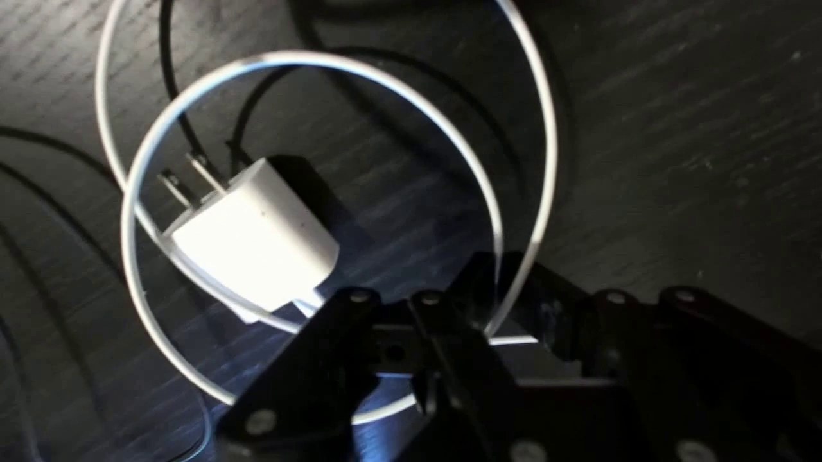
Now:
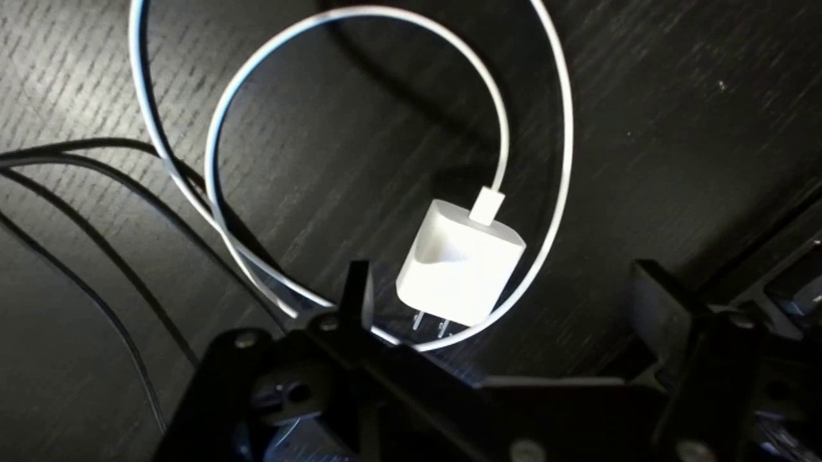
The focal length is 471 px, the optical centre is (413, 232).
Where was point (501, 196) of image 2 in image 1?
hidden
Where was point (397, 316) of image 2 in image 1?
hidden
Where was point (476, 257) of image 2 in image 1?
hidden
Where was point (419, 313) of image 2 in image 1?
hidden
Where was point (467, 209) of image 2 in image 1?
hidden
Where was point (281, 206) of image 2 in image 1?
hidden
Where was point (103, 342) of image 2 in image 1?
out of view
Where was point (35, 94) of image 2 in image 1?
out of view
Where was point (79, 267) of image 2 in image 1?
out of view
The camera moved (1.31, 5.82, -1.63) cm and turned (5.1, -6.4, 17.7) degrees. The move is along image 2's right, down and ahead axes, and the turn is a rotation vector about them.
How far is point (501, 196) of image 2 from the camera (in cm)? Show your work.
Same point in image 1: hidden, so can't triangulate
Depth by eye ≈ 20.2 cm
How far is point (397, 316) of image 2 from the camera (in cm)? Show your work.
Same point in image 1: hidden, so can't triangulate
Depth by eye ≈ 23.4 cm
